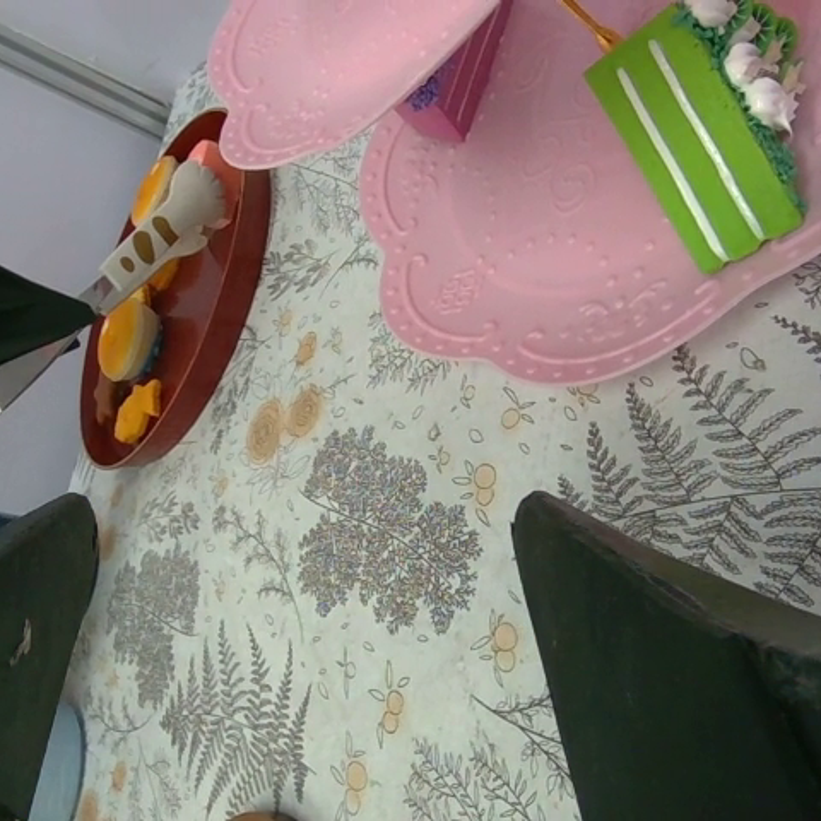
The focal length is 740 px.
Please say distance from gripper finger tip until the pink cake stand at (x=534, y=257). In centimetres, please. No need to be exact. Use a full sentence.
The gap between the jaw tips and the pink cake stand at (x=534, y=257) is about 18 centimetres.
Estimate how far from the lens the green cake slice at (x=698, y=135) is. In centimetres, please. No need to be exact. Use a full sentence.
From the viewpoint of this photo, the green cake slice at (x=698, y=135) is 20 centimetres away.
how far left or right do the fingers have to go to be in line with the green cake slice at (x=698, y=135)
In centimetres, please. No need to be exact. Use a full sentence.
For the fingers to line up with the green cake slice at (x=698, y=135), the hand should shift 11 centimetres to the right.
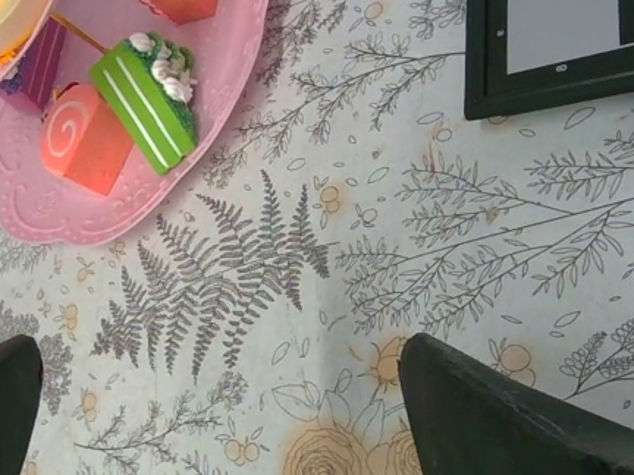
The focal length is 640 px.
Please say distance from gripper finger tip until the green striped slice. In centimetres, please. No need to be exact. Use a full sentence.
The gap between the jaw tips and the green striped slice is about 23 centimetres.
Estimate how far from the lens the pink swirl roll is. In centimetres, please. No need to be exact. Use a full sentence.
From the viewpoint of this photo, the pink swirl roll is 37 centimetres away.
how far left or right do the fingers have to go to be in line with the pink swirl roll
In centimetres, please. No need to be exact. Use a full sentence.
For the fingers to line up with the pink swirl roll, the hand should shift 8 centimetres to the left.
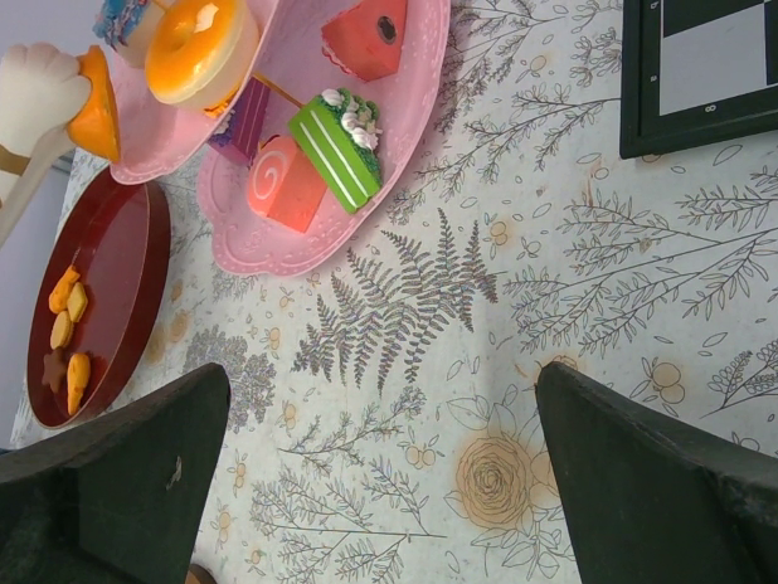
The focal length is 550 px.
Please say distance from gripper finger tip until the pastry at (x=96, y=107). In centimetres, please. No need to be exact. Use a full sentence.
The gap between the jaw tips and the pastry at (x=96, y=107) is about 24 centimetres.
